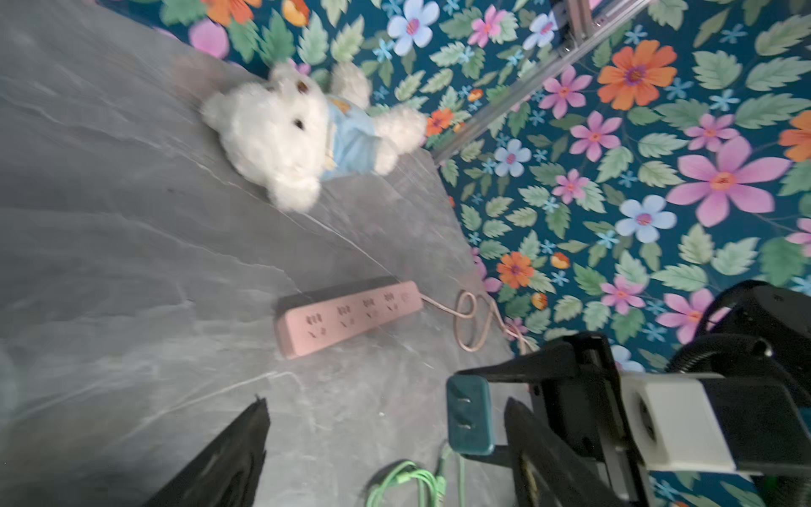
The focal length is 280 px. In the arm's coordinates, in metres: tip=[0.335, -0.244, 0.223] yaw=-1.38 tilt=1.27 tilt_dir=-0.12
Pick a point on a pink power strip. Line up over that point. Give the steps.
Pink power strip: pixel (346, 320)
Spot straight below the gripper: (198, 460)
Offset right in the picture: about 0.097 m
Offset up in the picture: about 0.129 m
Picture right, in the arm's axes = (cos(yaw), sin(yaw)) = (cos(-1.38), sin(-1.38)) = (0.190, -0.982)
Picture up, in the arm's axes = (-sin(yaw), cos(yaw)) = (0.982, 0.190)
Move = offset right * picture right + offset up * picture up = 0.097 * (0.190, -0.982) + 0.129 * (0.982, 0.190) = (0.145, -0.071) m
Goal = tip + move = (0.335, -0.244) + (0.145, -0.071) = (0.480, -0.315) m
Length of the move = sqrt(0.145^2 + (-0.071)^2) = 0.161 m
Lined up to begin with (within 0.02 m)? 0.161 >= 0.02, so no
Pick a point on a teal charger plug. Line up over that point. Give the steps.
Teal charger plug: pixel (469, 414)
Spot straight below the gripper: (198, 460)
Offset right in the picture: about 0.094 m
Offset up in the picture: about 0.017 m
Picture right, in the arm's axes = (cos(yaw), sin(yaw)) = (cos(-1.38), sin(-1.38)) = (0.190, -0.982)
Picture up, in the arm's axes = (-sin(yaw), cos(yaw)) = (0.982, 0.190)
Move = offset right * picture right + offset up * picture up = 0.094 * (0.190, -0.982) + 0.017 * (0.982, 0.190) = (0.035, -0.089) m
Goal = tip + move = (0.335, -0.244) + (0.035, -0.089) = (0.370, -0.333) m
Length of the move = sqrt(0.035^2 + (-0.089)^2) = 0.096 m
Lined up to begin with (within 0.02 m)? 0.096 >= 0.02, so no
